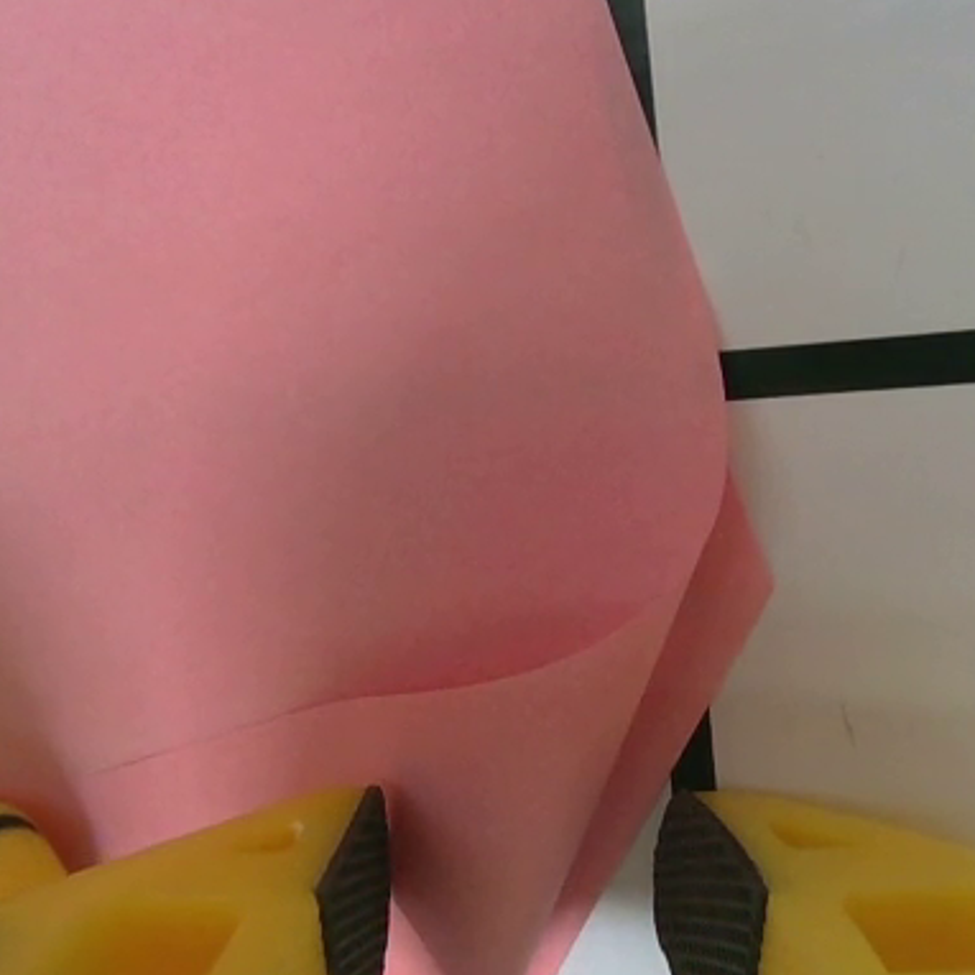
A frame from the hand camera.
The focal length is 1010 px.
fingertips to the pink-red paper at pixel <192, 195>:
Left: 3.2 centimetres / up: 5.3 centimetres / forward: 2.4 centimetres
